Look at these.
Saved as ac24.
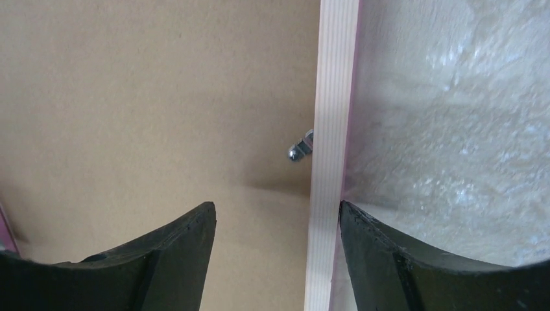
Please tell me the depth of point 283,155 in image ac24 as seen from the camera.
16.2 centimeters.
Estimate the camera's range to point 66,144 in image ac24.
22.2 centimeters.
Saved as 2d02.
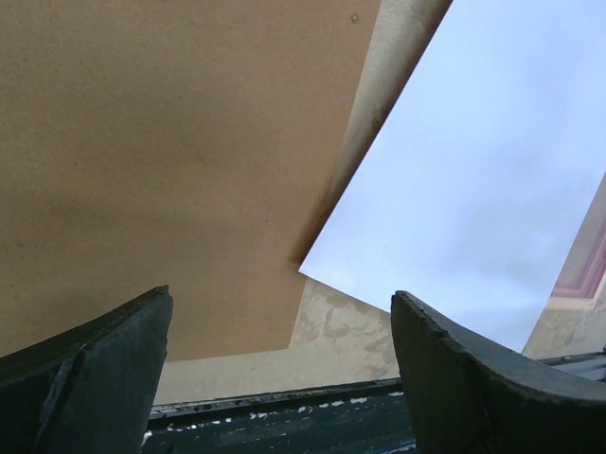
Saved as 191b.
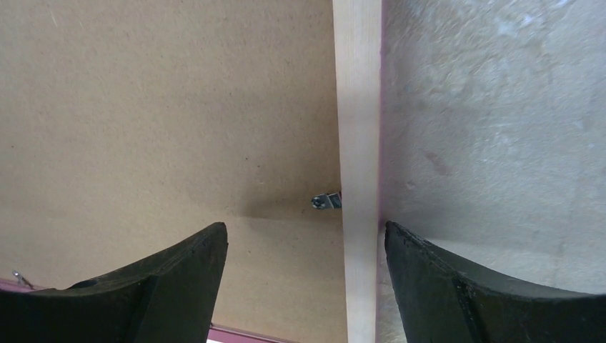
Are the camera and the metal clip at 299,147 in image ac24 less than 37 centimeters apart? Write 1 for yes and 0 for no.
1
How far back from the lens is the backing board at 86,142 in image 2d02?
15.9 centimeters.
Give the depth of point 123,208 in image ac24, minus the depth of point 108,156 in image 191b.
4.6 centimeters.
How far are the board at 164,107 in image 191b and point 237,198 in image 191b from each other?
5.9 centimeters.
